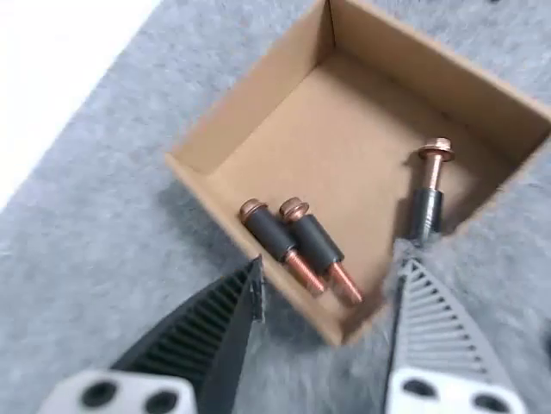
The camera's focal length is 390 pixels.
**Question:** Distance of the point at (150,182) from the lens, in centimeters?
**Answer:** Depth: 30 centimeters.

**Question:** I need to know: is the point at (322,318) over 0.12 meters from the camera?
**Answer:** Yes.

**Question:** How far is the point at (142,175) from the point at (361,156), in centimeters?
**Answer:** It comes to 17 centimeters.

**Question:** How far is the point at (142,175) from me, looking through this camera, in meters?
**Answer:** That's 0.30 meters.

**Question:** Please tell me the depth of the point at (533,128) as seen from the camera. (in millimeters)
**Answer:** The camera is 194 millimeters from the point at (533,128).

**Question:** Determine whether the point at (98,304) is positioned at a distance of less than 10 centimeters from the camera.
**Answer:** No.

